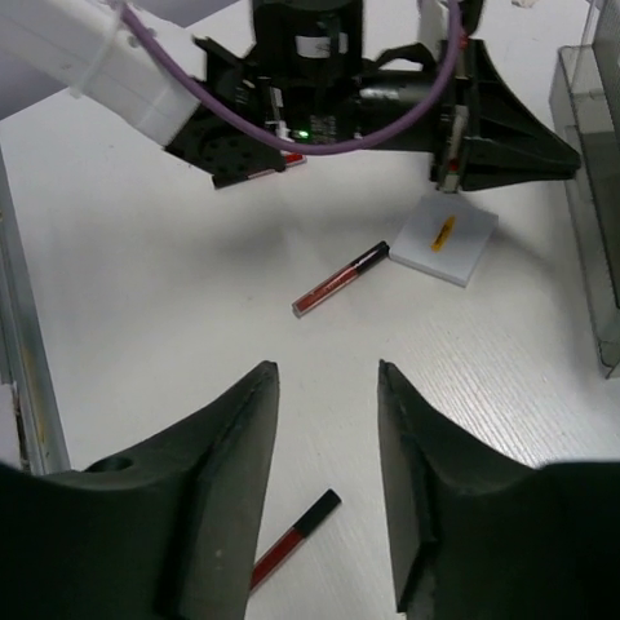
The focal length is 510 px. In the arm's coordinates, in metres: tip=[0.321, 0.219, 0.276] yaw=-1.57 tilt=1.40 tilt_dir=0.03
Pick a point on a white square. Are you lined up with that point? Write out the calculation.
White square: at (444, 235)
Spot straight below the gripper: (395, 508)
Error right in the image ~ 0.054 m
Error up in the image ~ 0.230 m
Image right, in the arm's axes = (cos(yaw), sin(yaw)) = (cos(-1.57), sin(-1.57)) = (0.001, -1.000)
Image up, in the arm's axes = (-sin(yaw), cos(yaw)) = (1.000, 0.001)
Move = error right * image right + error up * image up = 0.054 * (0.001, -1.000) + 0.230 * (1.000, 0.001) = (0.230, -0.054) m
Goal = tip + move = (0.321, 0.219) + (0.230, -0.054) = (0.551, 0.165) m
Length of the move = sqrt(0.230**2 + (-0.054)**2) = 0.236 m
Lined up (within 0.02 m)? 0.236 >= 0.02, so no
